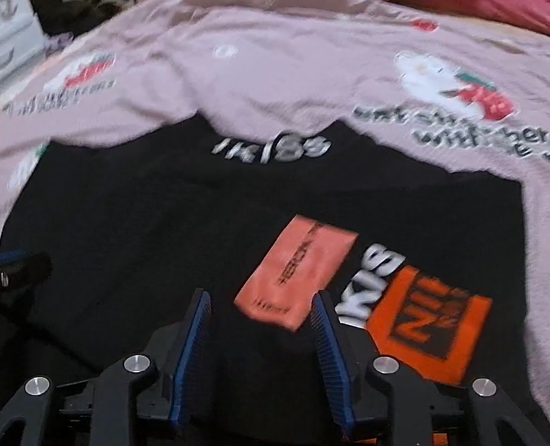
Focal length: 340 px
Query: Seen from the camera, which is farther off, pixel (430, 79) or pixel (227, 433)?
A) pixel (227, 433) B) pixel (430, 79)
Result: B
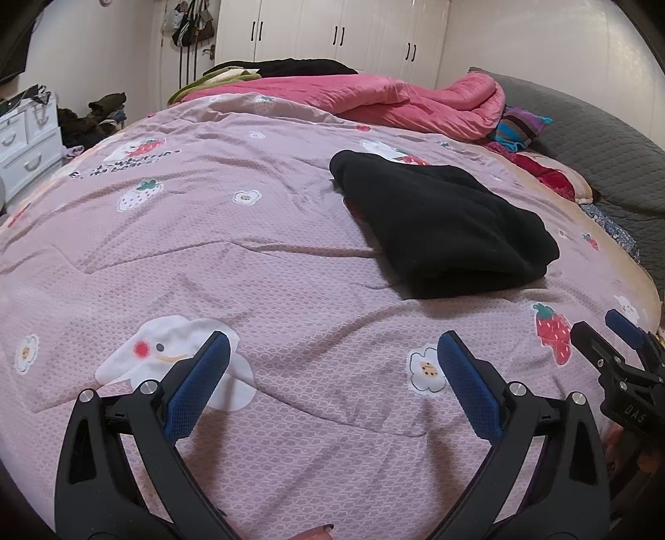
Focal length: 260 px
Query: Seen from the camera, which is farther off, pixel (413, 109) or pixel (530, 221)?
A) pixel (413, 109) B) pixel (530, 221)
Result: A
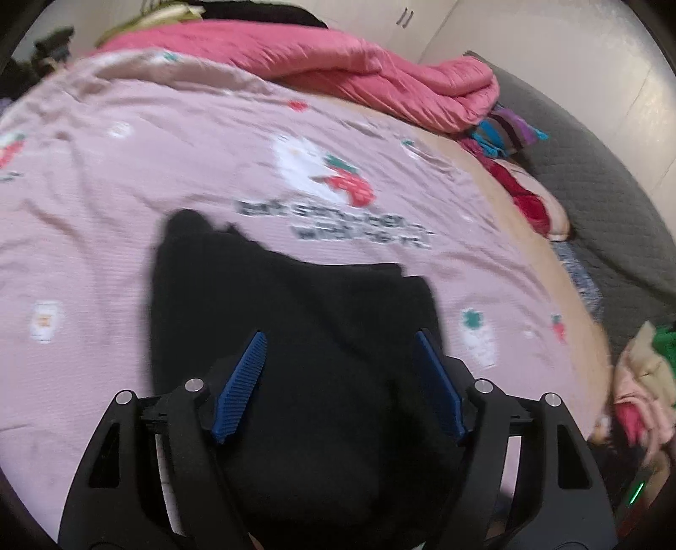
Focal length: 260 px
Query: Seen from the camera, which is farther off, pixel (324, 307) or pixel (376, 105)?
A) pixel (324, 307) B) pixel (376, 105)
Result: B
